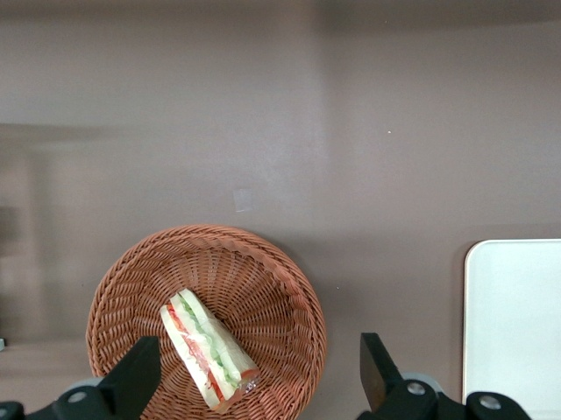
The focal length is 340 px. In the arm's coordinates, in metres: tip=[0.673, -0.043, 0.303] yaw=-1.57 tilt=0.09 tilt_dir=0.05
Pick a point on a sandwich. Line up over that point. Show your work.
Sandwich: pixel (224, 374)
Spot straight below the gripper: (273, 242)
Gap right in the picture ≈ -0.051 m
Gap up in the picture ≈ -0.131 m
Picture right, in the arm's axes = (cos(yaw), sin(yaw)) = (cos(-1.57), sin(-1.57)) = (0.001, -1.000)
Picture up, in the arm's axes = (-sin(yaw), cos(yaw)) = (1.000, 0.001)
Move = gap right · picture right + gap up · picture up = -0.051 · (0.001, -1.000) + (-0.131) · (1.000, 0.001) = (-0.131, 0.051) m
New position = tip + move = (0.673, -0.043) + (-0.131, 0.051) = (0.542, 0.008) m
Length of the move = √((-0.131)² + 0.051²) = 0.141 m
Already lined up (within 0.02 m)? 0.141 ≥ 0.02, so no
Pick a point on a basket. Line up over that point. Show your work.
Basket: pixel (246, 280)
Spot straight below the gripper: (273, 242)
Gap right in the picture ≈ -0.037 m
Gap up in the picture ≈ -0.057 m
Picture right, in the arm's axes = (cos(yaw), sin(yaw)) = (cos(-1.57), sin(-1.57)) = (0.001, -1.000)
Picture up, in the arm's axes = (-sin(yaw), cos(yaw)) = (1.000, 0.001)
Move = gap right · picture right + gap up · picture up = -0.037 · (0.001, -1.000) + (-0.057) · (1.000, 0.001) = (-0.057, 0.037) m
New position = tip + move = (0.673, -0.043) + (-0.057, 0.037) = (0.616, -0.006) m
Length of the move = √((-0.057)² + 0.037²) = 0.068 m
Already lined up (within 0.02 m)? 0.068 ≥ 0.02, so no
